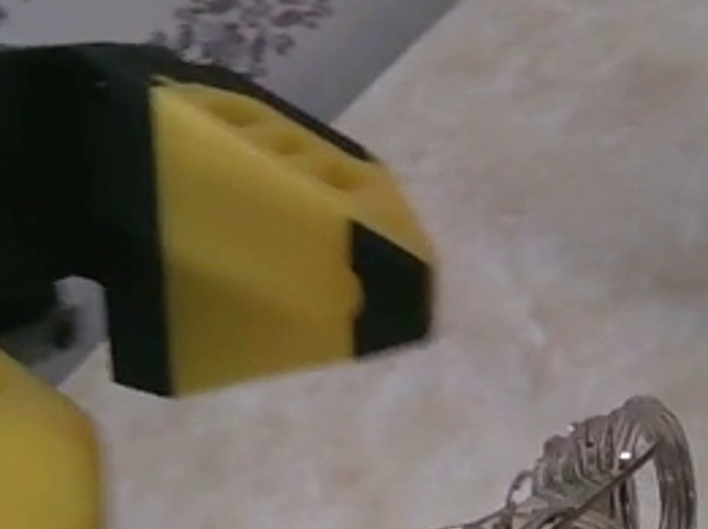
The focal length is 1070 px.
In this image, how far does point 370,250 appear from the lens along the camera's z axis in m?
0.172

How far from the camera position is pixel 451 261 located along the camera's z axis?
53.3 centimetres

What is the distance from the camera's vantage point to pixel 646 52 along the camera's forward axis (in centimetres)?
54.4

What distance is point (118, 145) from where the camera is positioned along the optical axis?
0.198 meters

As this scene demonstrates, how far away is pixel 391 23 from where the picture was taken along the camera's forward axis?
75.5 cm

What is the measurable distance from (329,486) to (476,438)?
0.258ft

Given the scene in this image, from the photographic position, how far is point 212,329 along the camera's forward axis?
0.196 meters

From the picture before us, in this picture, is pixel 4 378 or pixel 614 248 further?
pixel 614 248

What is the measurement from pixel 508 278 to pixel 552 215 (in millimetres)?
38

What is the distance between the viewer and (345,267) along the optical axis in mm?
176

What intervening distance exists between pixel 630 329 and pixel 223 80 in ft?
0.876

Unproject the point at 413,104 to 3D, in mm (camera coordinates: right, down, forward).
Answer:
(38, -97, 663)

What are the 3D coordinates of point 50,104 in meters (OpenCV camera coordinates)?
(-0.053, -0.028, 0.200)

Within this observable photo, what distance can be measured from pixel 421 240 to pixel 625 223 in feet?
1.040

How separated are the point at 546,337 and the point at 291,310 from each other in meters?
0.287

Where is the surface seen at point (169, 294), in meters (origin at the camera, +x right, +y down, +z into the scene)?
(-0.033, 0.006, 0.200)

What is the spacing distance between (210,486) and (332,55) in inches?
13.14

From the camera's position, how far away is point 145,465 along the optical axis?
58.7cm

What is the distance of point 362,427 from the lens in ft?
1.621
